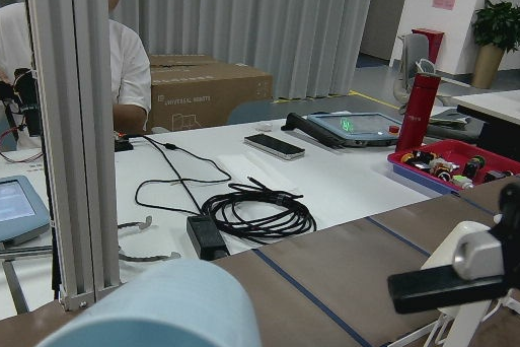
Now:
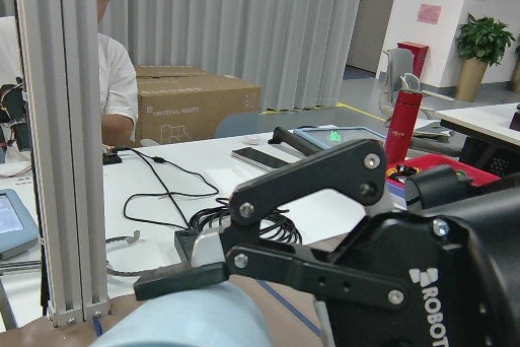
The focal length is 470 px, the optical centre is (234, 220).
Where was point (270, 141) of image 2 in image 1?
[282, 127]
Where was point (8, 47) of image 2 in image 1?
[19, 34]
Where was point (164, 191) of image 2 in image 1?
[176, 177]
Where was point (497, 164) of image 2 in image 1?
[516, 150]
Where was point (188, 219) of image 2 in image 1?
[200, 205]
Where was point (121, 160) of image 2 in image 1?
[132, 147]
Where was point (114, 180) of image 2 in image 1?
[125, 166]
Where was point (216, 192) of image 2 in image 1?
[228, 178]
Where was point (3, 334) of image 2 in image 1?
[14, 318]
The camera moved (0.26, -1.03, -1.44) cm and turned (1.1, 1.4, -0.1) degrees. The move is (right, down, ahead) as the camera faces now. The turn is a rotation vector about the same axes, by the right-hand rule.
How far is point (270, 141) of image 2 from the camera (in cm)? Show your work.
In image 1: (282, 127)
Lens distortion: small
With the camera's turn undone = (282, 127) rotated by (-1.1, -1.4, 0.1) degrees = (270, 137)
Shift in y = 137 - 141 = -4 px, too small to triangulate
Depth by eye ≈ 145.6 cm
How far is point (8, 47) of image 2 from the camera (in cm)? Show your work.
In image 1: (19, 34)
Lens distortion: small
With the camera's turn undone = (19, 34) rotated by (-1.1, -1.4, 0.1) degrees = (7, 42)
Shift in y = 42 - 47 = -5 px, too small to triangulate
Depth by eye ≈ 138.9 cm
